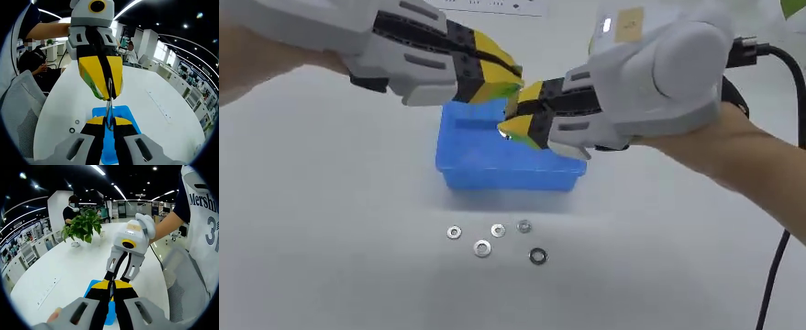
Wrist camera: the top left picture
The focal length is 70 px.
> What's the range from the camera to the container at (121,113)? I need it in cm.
25.1 cm from the camera.
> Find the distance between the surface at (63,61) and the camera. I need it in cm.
It's roughly 242.5 cm from the lens.
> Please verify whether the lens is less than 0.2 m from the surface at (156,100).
No
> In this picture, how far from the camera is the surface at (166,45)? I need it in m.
3.700 m or so.
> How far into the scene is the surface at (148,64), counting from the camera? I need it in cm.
The depth is 369.5 cm.
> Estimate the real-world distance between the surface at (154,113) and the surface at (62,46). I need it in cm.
Around 420.9 cm, point to point.
